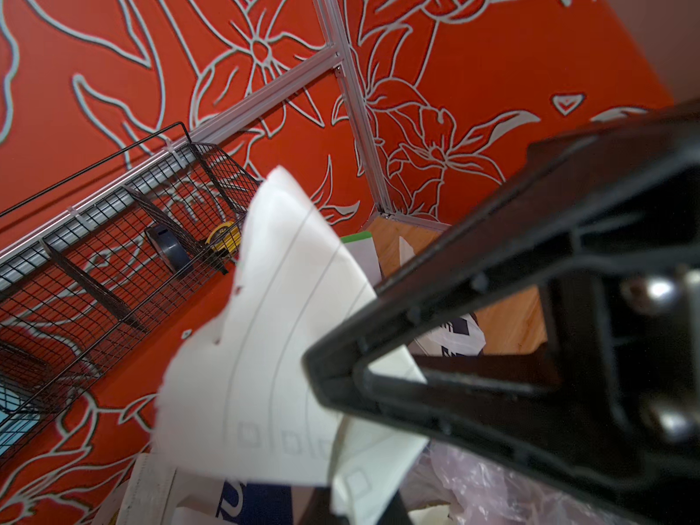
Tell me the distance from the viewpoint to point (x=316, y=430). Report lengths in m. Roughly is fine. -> 0.08 m
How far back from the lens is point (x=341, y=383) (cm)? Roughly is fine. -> 7 cm
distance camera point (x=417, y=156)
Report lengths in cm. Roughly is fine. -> 72 cm
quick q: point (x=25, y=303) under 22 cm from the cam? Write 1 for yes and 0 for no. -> 0
